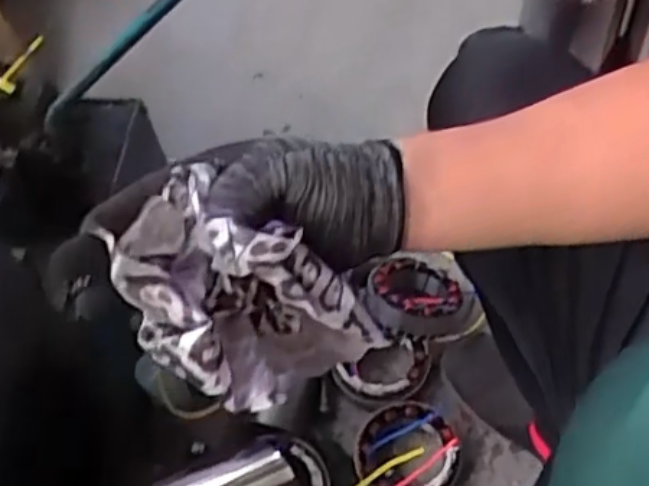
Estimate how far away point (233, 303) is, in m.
0.38
